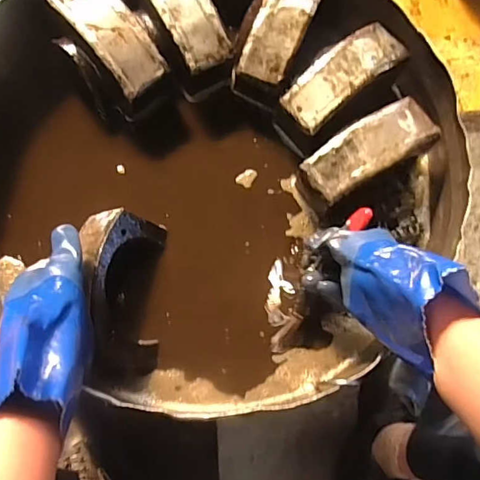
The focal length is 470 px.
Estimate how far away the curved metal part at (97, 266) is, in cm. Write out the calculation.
Edges: (123, 207), (123, 376)
Actual size ≈ 19.3 cm
Size in pixels = 376 − 207 = 169 px
Depth = focal length × actual size ÷ size in pixels = 470 × 19.3 ÷ 169 = 53.7 cm
